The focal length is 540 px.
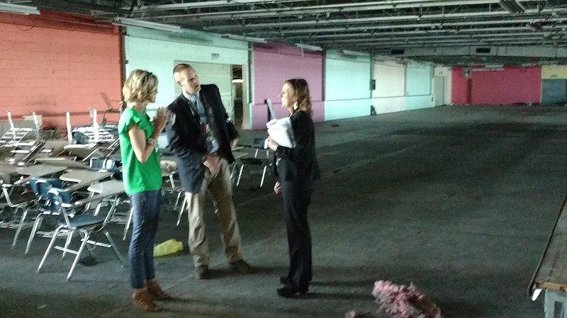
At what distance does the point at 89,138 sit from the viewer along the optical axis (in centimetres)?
930

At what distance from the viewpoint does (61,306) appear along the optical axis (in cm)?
371

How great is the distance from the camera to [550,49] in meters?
22.5

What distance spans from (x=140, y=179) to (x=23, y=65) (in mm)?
8154

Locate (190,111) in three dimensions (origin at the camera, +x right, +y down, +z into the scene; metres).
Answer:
(-0.69, -0.35, 3.99)

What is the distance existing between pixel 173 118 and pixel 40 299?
1591mm

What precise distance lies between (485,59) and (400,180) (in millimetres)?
23222

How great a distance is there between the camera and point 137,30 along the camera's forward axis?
1302 cm

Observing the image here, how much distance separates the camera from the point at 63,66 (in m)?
11.1

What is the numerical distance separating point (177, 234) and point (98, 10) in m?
6.87

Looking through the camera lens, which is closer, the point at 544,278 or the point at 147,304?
the point at 544,278

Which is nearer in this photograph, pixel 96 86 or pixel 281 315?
pixel 281 315

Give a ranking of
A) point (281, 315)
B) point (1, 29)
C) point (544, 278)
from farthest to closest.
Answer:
point (1, 29) → point (281, 315) → point (544, 278)

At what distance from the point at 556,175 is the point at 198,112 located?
7077 mm

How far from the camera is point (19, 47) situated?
33.5 ft

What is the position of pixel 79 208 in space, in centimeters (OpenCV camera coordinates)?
(-206, 50, 546)

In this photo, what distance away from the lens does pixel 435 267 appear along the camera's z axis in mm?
4492

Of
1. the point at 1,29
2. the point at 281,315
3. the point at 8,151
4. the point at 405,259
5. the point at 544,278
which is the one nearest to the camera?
the point at 544,278

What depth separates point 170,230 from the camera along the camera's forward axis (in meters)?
5.68

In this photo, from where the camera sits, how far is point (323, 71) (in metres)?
21.9

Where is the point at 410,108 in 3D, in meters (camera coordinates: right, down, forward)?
(7.50, -2.97, 31.91)

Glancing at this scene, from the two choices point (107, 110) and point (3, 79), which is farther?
point (107, 110)

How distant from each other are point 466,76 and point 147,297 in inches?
1508
